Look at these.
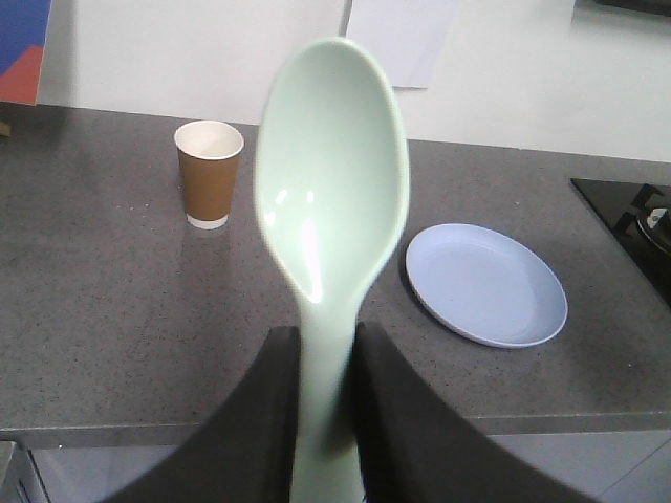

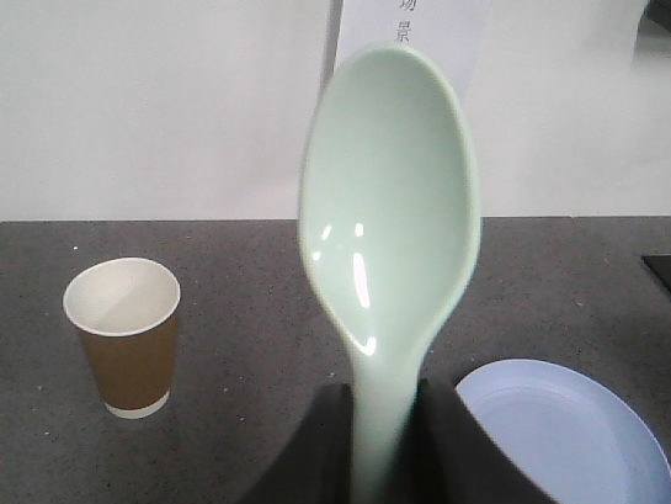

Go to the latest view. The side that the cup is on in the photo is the left.
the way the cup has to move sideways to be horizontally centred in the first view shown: right.
